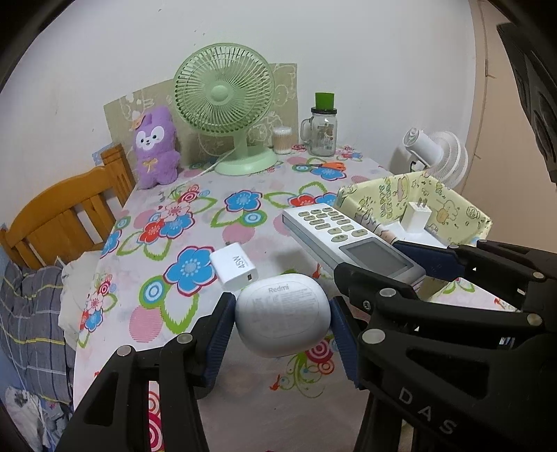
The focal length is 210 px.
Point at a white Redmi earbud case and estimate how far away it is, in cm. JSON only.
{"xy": [283, 315], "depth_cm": 10.5}
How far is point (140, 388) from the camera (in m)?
0.053
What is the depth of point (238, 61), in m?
0.290
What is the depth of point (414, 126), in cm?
70.6
